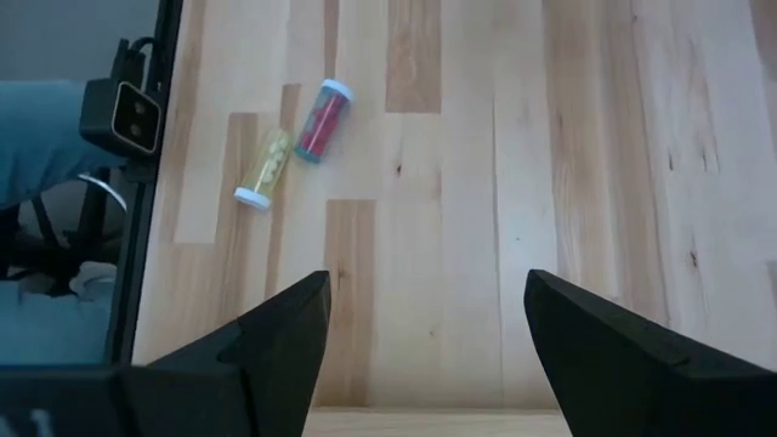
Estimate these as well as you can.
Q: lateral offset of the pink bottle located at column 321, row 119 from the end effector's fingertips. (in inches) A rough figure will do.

3 in left

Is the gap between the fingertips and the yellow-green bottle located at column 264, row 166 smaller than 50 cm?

yes

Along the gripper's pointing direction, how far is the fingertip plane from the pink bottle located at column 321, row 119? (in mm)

221 mm

